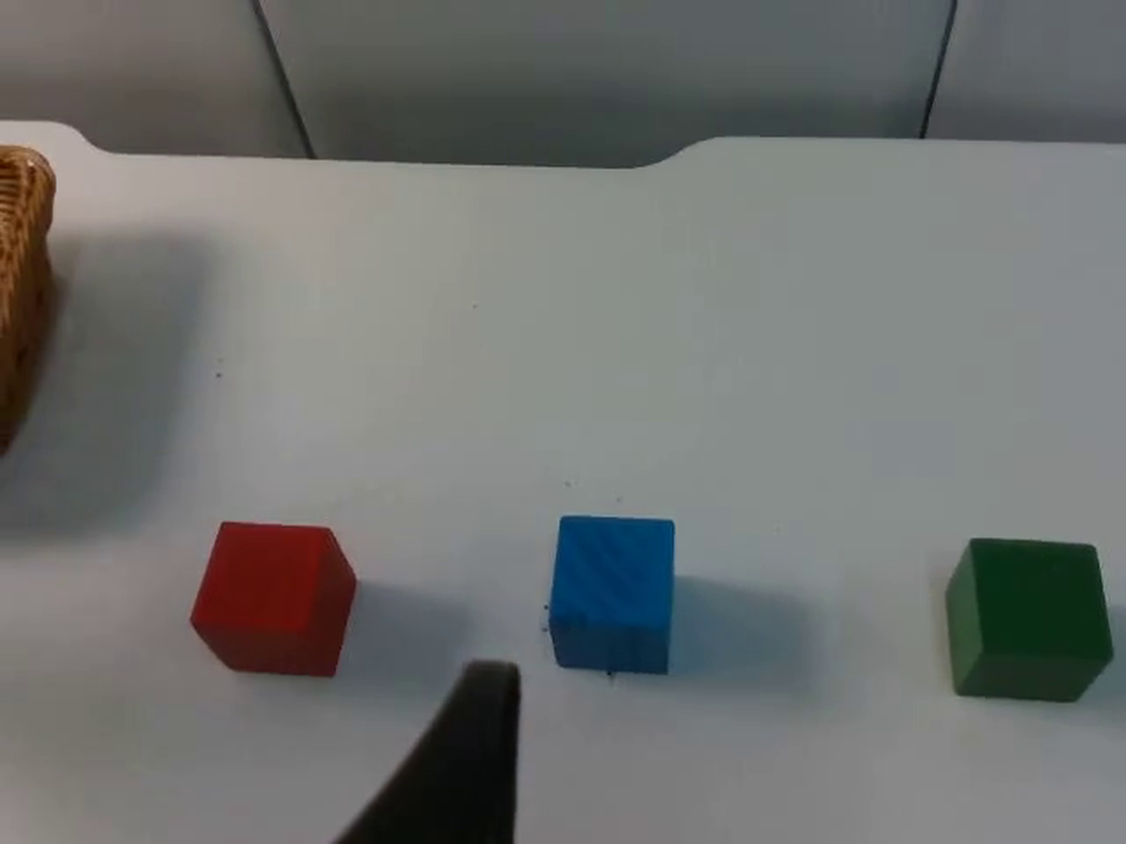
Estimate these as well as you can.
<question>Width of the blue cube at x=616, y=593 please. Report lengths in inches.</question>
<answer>approximately 1.9 in</answer>
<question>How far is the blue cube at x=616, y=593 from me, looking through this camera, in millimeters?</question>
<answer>approximately 434 mm</answer>
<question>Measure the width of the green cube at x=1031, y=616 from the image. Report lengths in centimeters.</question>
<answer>approximately 6.3 cm</answer>
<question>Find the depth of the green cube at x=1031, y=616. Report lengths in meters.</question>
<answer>approximately 0.415 m</answer>
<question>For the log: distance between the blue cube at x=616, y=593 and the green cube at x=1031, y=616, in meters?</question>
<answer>approximately 0.159 m</answer>
